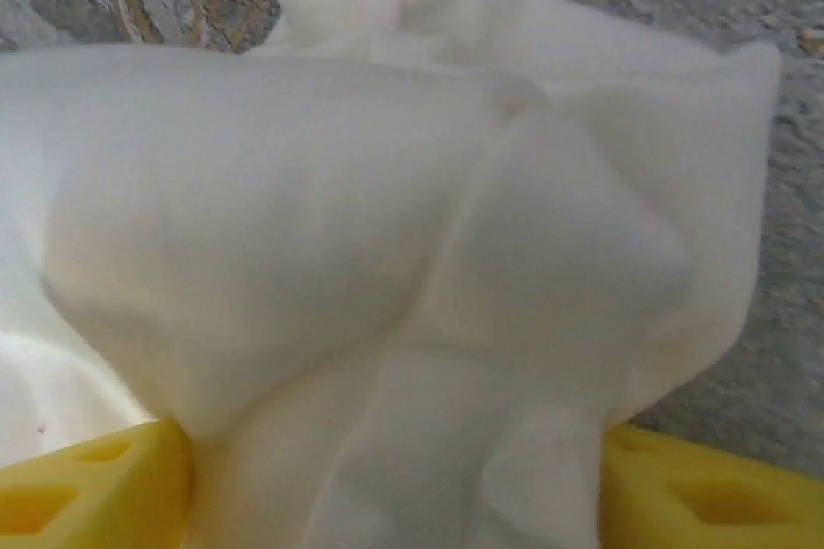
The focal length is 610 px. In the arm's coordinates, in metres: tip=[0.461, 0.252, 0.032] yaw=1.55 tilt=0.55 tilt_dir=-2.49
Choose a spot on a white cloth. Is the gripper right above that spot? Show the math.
White cloth: at (397, 251)
Going straight down, the gripper lands at: (370, 447)
Gap right in the image: about 0.009 m
Gap up in the image: about 0.031 m
Image right, in the arm's axes = (cos(yaw), sin(yaw)) = (cos(1.55), sin(1.55)) = (0.021, 1.000)
Image up, in the arm's axes = (-sin(yaw), cos(yaw)) = (-1.000, 0.021)
Move = gap right * image right + gap up * image up = 0.009 * (0.021, 1.000) + 0.031 * (-1.000, 0.021) = (-0.031, 0.010) m
New position = tip + move = (0.461, 0.252) + (-0.031, 0.010) = (0.430, 0.262) m
Length of the move = sqrt((-0.031)^2 + 0.010^2) = 0.033 m
Lined up (within 0.02 m)? 0.033 >= 0.02, so no
